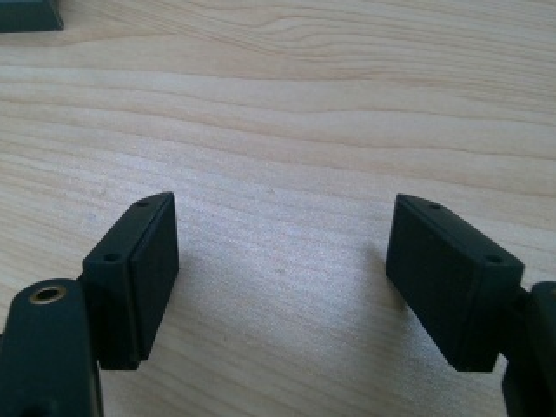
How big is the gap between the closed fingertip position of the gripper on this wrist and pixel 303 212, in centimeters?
0.8

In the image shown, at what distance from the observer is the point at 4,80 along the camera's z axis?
0.135m

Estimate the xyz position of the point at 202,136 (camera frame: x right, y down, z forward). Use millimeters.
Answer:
(-26, -24, 127)

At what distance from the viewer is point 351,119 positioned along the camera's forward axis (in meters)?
0.134

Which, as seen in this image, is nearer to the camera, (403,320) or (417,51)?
(403,320)

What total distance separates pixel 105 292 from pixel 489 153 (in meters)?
0.124

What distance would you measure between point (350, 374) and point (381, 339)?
12 mm

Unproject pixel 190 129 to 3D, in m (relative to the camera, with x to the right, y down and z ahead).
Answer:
(-0.030, -0.027, 0.128)

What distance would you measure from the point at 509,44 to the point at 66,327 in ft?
0.601

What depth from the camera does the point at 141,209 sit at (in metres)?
0.081

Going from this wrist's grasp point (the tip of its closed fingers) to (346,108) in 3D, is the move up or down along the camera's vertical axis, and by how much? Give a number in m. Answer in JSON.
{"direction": "up", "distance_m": 0.042}

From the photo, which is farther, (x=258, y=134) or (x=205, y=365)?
(x=258, y=134)

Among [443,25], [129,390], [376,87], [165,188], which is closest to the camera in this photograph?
[129,390]

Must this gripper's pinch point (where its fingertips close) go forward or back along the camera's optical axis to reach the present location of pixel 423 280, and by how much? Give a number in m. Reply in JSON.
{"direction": "back", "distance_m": 0.033}

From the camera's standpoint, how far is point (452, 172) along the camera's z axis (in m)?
0.125

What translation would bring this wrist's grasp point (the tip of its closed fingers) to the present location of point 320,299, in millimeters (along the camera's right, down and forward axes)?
(10, 18, -11)

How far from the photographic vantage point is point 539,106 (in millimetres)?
141

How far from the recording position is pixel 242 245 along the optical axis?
108mm

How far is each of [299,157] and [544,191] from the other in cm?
7.7

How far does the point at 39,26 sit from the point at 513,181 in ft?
0.613

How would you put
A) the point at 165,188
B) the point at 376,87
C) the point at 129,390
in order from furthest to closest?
the point at 376,87, the point at 165,188, the point at 129,390

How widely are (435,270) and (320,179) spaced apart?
5.2 centimetres

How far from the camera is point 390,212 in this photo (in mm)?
116

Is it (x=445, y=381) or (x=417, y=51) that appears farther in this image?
(x=417, y=51)

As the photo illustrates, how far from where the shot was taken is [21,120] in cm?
12.6

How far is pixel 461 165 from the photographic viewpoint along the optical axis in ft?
0.415

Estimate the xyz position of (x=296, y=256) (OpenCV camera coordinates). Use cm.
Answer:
(0.5, 1.3, 10.7)
